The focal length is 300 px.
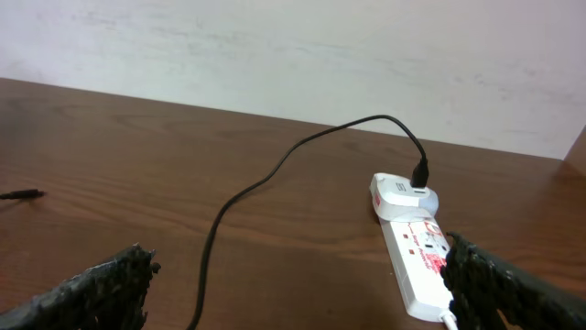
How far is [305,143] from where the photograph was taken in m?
0.523

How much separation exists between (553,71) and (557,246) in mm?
364

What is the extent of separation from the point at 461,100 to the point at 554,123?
20.0 centimetres

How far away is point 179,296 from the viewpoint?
0.256 m

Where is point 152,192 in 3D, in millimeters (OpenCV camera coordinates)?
(-171, 37, 369)

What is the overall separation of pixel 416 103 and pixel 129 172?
0.526m

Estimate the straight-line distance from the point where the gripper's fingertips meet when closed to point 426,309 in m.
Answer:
0.217

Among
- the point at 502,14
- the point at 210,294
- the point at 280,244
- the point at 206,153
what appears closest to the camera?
the point at 210,294

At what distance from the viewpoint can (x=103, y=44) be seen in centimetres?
56.7

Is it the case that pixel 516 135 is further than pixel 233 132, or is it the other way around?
pixel 516 135

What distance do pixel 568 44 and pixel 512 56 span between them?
0.289 ft

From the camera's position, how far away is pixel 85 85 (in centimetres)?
61.2

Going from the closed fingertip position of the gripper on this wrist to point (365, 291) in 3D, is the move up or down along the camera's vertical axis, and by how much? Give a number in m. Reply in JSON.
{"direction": "down", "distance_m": 0.086}

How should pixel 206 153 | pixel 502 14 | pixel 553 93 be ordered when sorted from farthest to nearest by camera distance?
pixel 553 93 → pixel 502 14 → pixel 206 153

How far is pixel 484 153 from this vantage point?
0.571 m

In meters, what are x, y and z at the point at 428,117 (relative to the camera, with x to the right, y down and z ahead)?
(0.285, -0.094, 0.608)

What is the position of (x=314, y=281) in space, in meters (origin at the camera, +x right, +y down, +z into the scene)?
(0.023, 0.113, 0.284)

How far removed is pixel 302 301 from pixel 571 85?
656mm

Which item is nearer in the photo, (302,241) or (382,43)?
(302,241)

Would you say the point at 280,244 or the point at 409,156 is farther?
the point at 409,156

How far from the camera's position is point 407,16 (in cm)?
51.8

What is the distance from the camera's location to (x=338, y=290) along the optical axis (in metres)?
0.278

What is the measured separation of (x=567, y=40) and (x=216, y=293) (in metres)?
0.694

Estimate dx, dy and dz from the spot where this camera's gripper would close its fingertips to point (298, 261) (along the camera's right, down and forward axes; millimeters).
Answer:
(8, 65, 207)

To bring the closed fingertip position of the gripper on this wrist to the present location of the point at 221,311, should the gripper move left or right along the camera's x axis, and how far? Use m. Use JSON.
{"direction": "left", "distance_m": 0.058}

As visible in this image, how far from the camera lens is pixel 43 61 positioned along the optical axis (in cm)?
59.1

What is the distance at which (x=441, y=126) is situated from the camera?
2.020 feet
